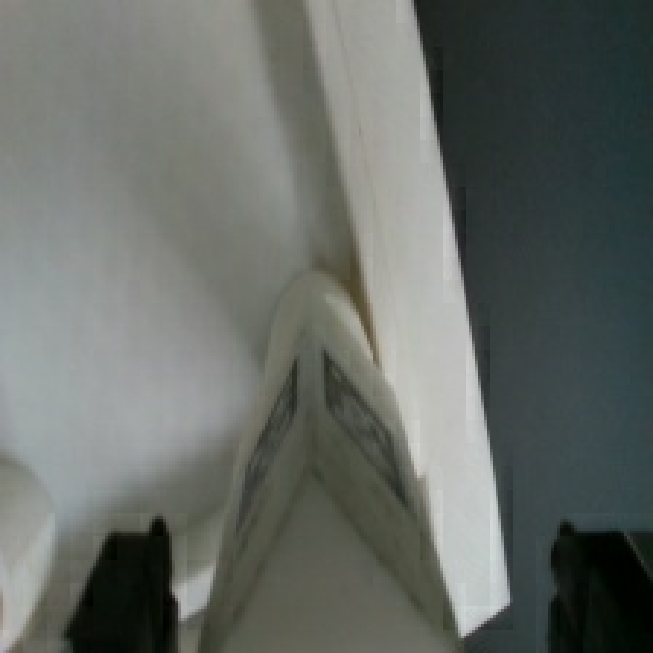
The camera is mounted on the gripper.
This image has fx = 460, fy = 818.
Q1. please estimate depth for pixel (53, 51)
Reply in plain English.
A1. The depth of pixel (53, 51) is 0.145 m.

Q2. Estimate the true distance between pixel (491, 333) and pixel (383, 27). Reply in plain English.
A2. Measured in 3D, the distance from pixel (491, 333) to pixel (383, 27) is 0.076 m.

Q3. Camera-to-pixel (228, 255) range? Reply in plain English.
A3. Relative to the camera, pixel (228, 255) sits at a depth of 0.155 m.

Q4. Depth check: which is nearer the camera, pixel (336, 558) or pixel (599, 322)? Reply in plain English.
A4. From the camera's viewpoint, the closer of pixel (336, 558) and pixel (599, 322) is pixel (336, 558).

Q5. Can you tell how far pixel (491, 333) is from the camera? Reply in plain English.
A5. Seen from the camera, pixel (491, 333) lies at a depth of 0.165 m.

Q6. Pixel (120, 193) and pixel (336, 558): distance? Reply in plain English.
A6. The distance separating pixel (120, 193) and pixel (336, 558) is roughly 0.115 m.

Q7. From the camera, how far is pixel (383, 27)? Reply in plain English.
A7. The camera depth at pixel (383, 27) is 0.124 m.

